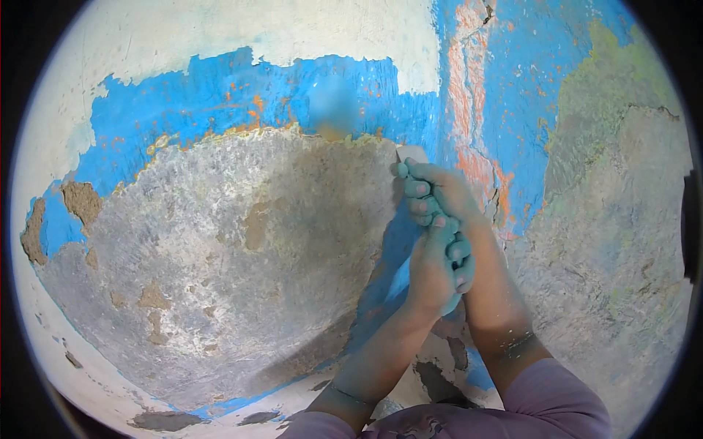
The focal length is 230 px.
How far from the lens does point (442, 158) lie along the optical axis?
32.7cm

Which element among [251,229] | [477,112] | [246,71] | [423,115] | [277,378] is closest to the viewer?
[246,71]

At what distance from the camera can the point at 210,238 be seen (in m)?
0.17

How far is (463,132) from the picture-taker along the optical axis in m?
0.28

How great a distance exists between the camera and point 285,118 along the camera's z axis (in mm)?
173

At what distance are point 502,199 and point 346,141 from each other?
0.738ft

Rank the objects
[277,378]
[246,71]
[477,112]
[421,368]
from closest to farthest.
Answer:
[246,71]
[477,112]
[277,378]
[421,368]

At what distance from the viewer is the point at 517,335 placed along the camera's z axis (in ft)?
0.75

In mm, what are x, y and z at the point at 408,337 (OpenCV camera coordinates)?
(63, 132, 239)

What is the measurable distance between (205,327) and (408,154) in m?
0.34

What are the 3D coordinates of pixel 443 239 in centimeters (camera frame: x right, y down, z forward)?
(9.2, 1.3, 22.3)

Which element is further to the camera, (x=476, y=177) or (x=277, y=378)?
(x=277, y=378)

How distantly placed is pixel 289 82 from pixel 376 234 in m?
0.24

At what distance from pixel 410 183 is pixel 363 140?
73 mm

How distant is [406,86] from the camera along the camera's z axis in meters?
0.24

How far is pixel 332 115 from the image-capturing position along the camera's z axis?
20.1cm

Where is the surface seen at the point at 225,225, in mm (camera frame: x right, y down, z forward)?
(-118, -1, 180)

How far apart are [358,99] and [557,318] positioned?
42.4 cm

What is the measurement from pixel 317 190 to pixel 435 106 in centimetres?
21.8

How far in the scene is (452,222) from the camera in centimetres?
23.7

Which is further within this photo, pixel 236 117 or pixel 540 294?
pixel 540 294

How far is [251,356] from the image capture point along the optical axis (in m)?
0.27
